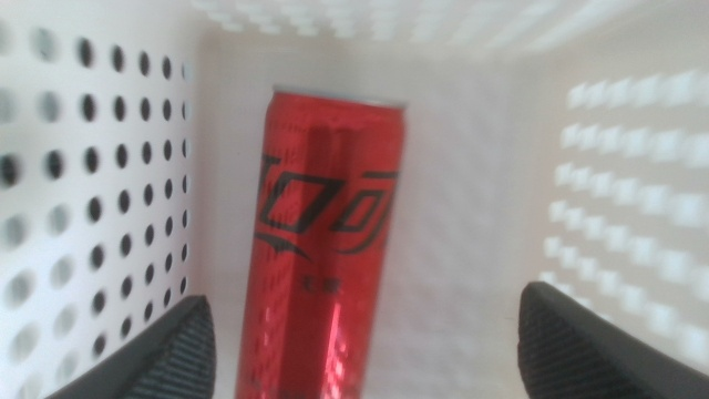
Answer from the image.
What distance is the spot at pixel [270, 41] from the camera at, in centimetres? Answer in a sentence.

The scene depth at the spot at pixel [270, 41] is 22.8 cm.

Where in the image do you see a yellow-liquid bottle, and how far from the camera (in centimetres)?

I don't see any yellow-liquid bottle in this image.

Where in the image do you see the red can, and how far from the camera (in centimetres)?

[327, 237], 19.1 cm

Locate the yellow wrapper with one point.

I can't see the yellow wrapper here.

